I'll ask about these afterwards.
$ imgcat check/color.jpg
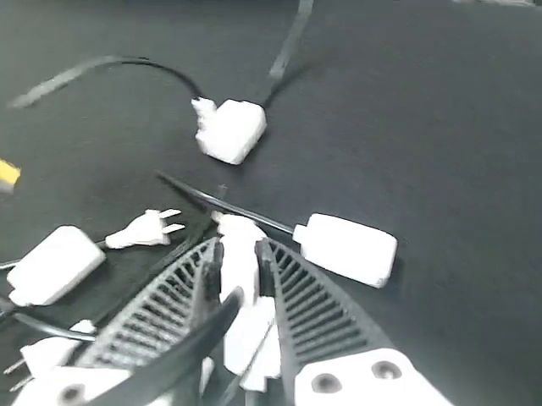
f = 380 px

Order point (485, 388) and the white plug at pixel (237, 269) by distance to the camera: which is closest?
The white plug at pixel (237, 269)

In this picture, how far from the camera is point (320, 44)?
0.360 m

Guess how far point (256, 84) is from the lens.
0.343 m

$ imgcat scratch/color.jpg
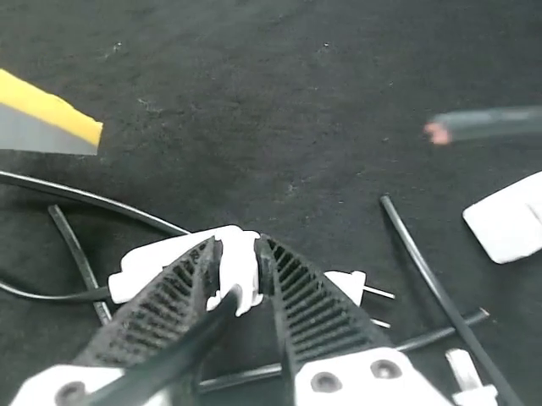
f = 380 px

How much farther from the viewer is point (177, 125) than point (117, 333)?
0.107 m

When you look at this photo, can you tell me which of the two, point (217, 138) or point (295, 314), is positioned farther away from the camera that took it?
Point (217, 138)

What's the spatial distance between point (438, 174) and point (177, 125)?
0.134 m

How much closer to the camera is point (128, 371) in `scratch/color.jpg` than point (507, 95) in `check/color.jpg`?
0.222 m

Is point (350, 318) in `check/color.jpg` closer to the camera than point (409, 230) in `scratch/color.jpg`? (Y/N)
Y

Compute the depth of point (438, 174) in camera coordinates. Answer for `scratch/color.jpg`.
0.196 m

